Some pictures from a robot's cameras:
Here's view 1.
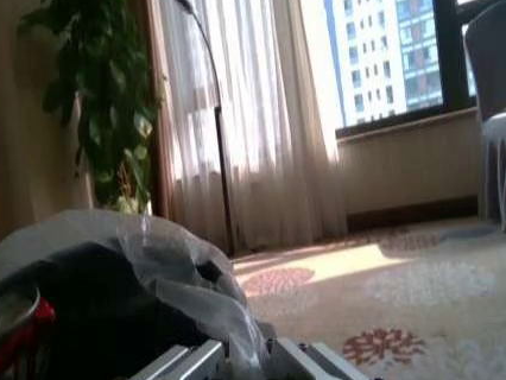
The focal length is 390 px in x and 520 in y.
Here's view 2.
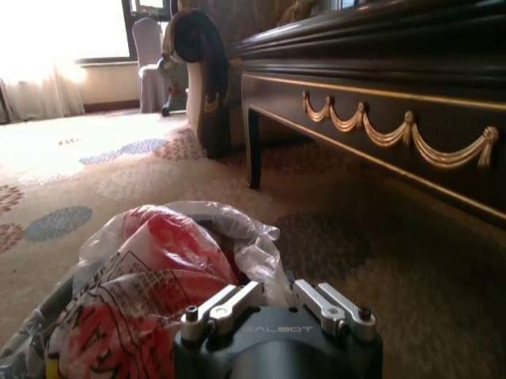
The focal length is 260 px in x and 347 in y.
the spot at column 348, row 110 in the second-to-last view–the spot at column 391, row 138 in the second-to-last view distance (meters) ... 0.33
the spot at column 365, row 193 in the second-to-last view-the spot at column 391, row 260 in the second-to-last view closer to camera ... spot at column 391, row 260 in the second-to-last view
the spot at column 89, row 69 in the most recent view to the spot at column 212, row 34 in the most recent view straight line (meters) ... 2.86
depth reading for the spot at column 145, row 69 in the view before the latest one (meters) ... 2.39
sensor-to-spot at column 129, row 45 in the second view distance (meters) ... 3.53
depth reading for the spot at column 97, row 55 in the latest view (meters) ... 3.43
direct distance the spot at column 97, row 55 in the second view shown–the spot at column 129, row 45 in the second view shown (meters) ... 0.43
